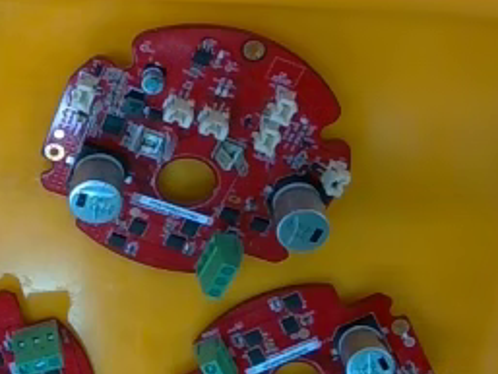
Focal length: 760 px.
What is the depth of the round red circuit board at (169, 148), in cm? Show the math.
True span ~ 9.3 cm
Edge pixels: (45, 148), (347, 148)
Apparent span = 347 - 45 = 302 px
Depth = focal length * true span / apparent span = 760 * 9.3 / 302 = 23.4 cm
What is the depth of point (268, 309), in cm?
26.5
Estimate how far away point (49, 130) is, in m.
0.239
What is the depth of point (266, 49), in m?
0.218
